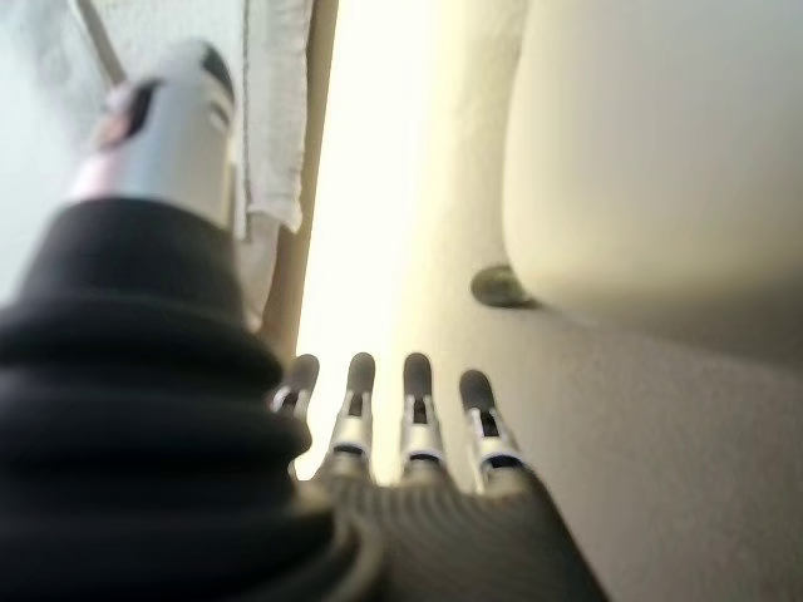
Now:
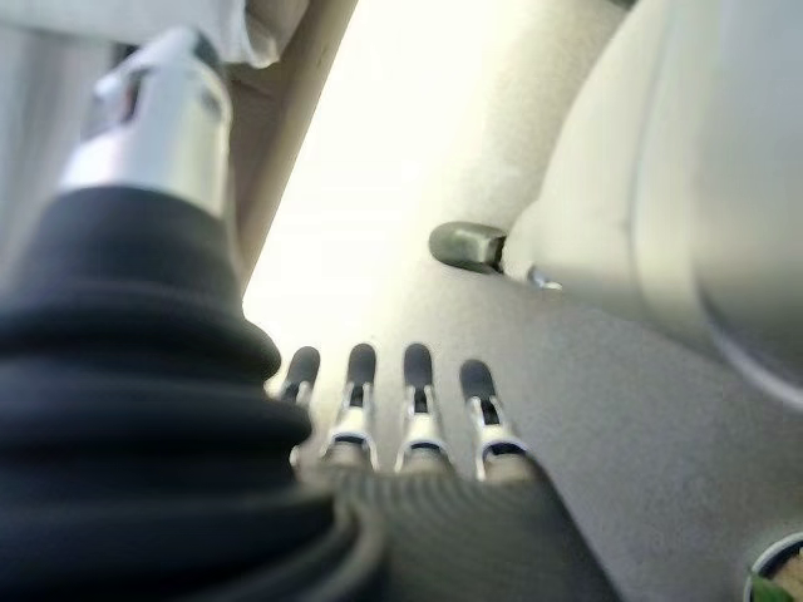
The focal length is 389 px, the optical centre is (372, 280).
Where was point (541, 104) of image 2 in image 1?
[465, 247]
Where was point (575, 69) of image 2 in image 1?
[480, 217]
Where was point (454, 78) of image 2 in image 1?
[394, 245]
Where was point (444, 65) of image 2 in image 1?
[384, 239]
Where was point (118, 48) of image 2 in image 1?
hidden
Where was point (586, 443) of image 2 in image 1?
[610, 508]
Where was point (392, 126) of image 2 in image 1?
[359, 292]
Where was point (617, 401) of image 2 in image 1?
[620, 463]
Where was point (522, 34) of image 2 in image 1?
[432, 203]
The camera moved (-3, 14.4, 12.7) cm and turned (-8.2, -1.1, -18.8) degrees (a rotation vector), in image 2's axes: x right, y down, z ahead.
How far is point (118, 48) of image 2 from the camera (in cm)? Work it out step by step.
Same point in image 1: hidden, so can't triangulate
Depth ≈ 42.4 cm
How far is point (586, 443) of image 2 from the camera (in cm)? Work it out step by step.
Same point in image 1: (610, 508)
Lens distortion: too large to triangulate
Depth ≈ 54.7 cm
